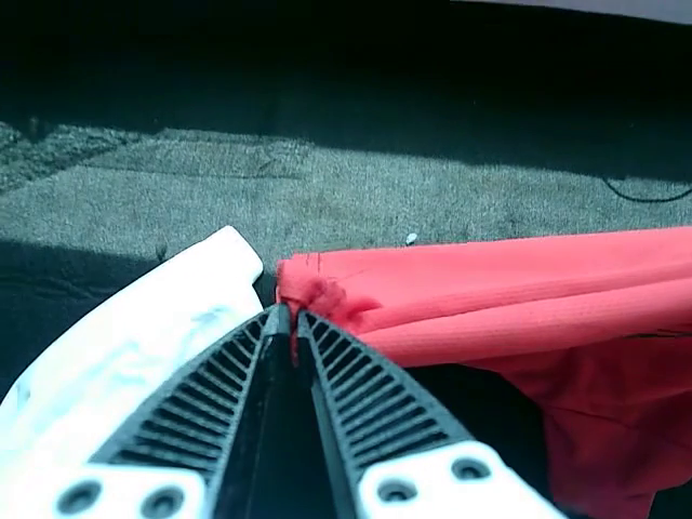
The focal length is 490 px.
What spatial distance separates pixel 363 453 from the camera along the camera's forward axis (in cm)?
8.5

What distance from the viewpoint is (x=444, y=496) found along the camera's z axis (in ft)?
0.238

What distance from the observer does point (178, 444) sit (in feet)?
0.276

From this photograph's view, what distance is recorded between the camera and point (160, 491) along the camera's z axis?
71 mm

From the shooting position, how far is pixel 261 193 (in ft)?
1.195

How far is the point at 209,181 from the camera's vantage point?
0.369 meters

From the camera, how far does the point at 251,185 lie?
367 millimetres

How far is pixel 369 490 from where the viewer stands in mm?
74
